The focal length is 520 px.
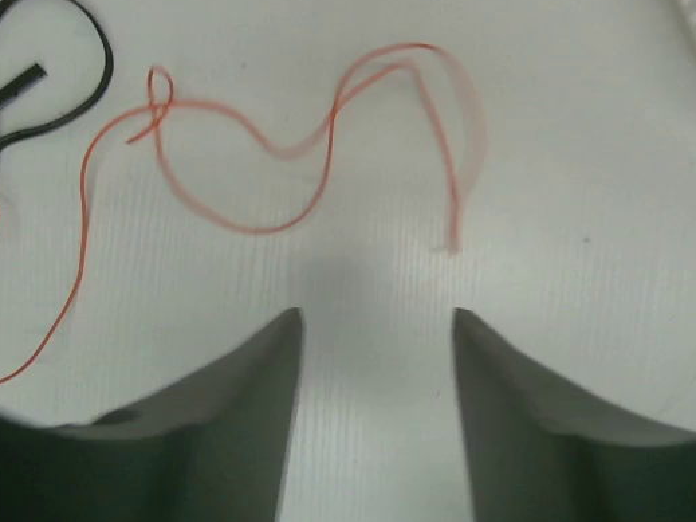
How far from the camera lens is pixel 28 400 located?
0.945ft

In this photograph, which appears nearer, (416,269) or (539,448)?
(539,448)

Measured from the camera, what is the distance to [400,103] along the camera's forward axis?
28.7 centimetres

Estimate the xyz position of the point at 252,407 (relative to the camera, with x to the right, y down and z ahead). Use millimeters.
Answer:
(-17, 26, 94)

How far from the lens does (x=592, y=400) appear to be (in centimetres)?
8.3

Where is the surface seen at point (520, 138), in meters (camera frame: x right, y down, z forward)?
(0.097, -0.069, 0.289)

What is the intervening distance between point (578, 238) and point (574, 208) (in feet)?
0.056

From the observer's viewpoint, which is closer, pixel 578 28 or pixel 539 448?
pixel 539 448

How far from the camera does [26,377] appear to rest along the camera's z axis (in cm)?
28.8

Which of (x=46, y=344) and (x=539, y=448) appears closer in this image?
(x=539, y=448)

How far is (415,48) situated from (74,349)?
0.247 m

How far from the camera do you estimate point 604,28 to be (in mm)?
288

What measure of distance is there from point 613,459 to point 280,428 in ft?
0.291

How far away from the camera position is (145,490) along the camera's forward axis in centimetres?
5.4

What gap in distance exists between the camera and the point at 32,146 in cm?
28.5

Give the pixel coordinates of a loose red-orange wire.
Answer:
(299, 149)

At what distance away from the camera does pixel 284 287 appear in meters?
0.288

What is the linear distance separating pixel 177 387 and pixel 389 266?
204 millimetres
